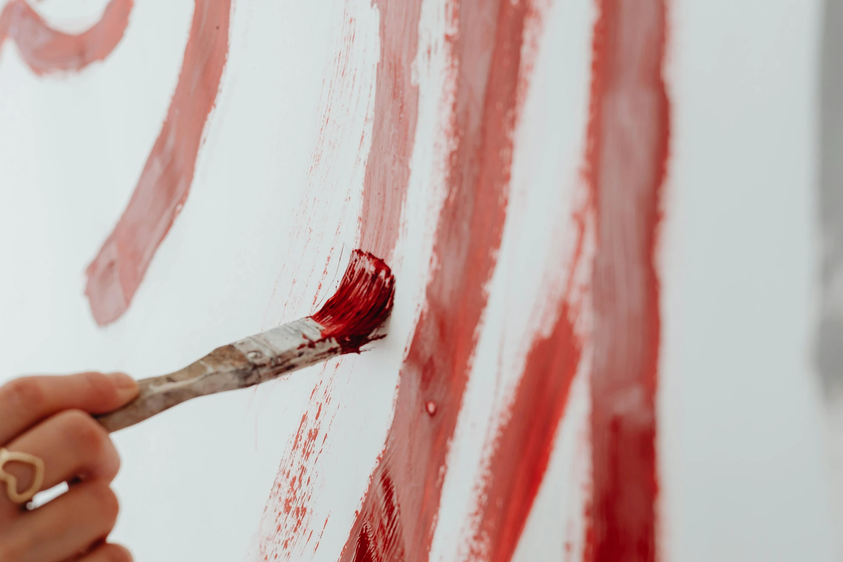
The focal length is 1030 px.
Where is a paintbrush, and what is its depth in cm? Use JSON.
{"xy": [275, 346], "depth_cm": 36.9}
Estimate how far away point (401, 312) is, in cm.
38.6
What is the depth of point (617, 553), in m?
0.32
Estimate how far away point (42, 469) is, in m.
0.30
